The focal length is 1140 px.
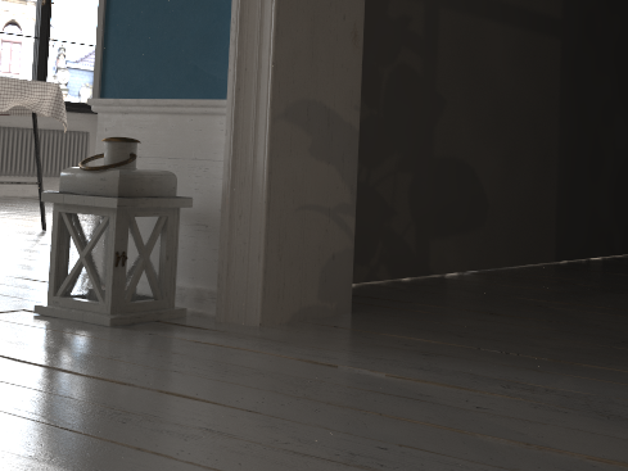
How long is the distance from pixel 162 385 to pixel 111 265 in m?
0.77

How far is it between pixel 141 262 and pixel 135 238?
0.07 metres

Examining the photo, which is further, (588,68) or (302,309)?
(588,68)

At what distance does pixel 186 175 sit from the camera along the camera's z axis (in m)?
3.22

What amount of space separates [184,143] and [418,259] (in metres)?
1.54

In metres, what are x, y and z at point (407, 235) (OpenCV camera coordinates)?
(0.36, 0.00, 4.43)

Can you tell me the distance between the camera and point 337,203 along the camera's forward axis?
3.28 metres

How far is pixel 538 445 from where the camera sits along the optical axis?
1902 millimetres

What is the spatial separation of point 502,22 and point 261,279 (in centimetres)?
240

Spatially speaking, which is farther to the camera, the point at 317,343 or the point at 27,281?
the point at 27,281

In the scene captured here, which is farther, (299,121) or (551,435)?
(299,121)

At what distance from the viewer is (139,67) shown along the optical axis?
333 cm

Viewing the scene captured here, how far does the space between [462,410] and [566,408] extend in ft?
0.68

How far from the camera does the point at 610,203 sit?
6.05 meters

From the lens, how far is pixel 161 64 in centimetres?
327

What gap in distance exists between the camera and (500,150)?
5.01 meters

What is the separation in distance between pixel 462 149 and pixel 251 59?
1.89m

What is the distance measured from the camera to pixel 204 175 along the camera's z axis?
10.4 ft

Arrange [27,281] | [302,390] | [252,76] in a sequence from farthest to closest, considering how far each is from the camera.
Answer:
[27,281] → [252,76] → [302,390]

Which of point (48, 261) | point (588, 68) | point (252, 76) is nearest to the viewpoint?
point (252, 76)

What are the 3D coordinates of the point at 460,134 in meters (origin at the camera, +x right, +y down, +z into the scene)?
(0.61, -0.42, 4.71)

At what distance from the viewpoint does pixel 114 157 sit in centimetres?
304

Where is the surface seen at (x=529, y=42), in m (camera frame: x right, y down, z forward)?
(1.00, -0.88, 5.18)
